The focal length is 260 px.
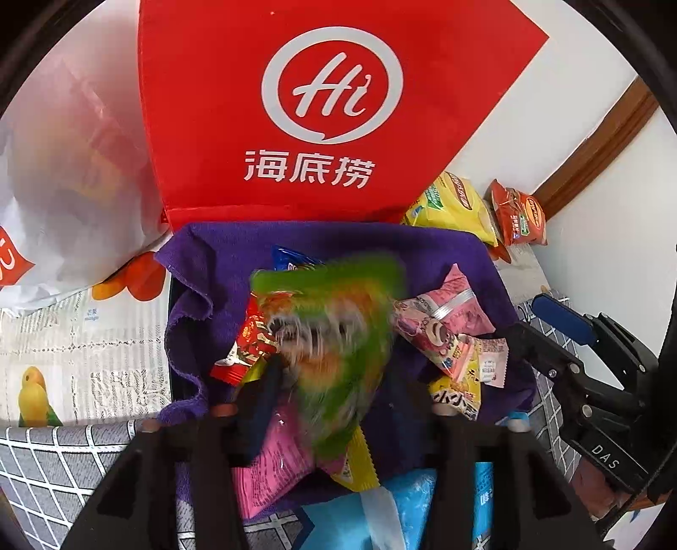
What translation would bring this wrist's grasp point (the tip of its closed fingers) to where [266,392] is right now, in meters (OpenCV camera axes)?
(-0.024, 0.002, -0.042)

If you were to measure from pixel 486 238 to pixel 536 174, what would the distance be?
28.2cm

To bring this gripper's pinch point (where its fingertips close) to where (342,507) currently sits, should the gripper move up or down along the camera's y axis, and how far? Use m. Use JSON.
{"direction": "down", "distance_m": 0.127}

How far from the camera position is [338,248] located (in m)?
0.24

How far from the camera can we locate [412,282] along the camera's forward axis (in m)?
0.26

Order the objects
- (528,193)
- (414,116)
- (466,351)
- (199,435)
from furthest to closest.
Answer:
(528,193) → (466,351) → (414,116) → (199,435)

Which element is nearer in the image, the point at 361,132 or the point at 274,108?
the point at 274,108

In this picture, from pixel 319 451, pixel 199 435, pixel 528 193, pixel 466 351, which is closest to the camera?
pixel 199 435

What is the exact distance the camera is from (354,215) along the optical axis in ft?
0.74

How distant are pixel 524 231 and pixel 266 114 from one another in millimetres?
460

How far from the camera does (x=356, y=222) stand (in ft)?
0.76

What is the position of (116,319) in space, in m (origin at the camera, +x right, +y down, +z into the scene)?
(-0.182, 0.021, 0.162)

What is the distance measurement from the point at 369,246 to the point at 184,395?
0.20m

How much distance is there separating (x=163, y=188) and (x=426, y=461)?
212 mm

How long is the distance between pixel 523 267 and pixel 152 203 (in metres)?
0.54

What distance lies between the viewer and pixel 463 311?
0.20 metres

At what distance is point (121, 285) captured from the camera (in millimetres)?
175

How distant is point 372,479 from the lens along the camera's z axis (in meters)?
0.13

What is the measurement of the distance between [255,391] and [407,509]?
12.3 centimetres

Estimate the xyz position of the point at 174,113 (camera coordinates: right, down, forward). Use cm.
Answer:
(-9.0, -10.2, 10.0)

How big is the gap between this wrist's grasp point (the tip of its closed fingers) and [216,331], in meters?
0.10

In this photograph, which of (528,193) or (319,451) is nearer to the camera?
(319,451)

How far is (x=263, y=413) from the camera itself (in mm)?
82

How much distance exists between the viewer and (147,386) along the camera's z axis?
151 mm

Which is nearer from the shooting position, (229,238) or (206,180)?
(206,180)

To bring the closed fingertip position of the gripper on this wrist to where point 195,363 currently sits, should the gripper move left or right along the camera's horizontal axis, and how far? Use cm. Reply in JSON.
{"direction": "left", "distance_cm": 8.5}

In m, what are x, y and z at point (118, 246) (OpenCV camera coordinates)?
(-0.177, -0.040, 0.158)
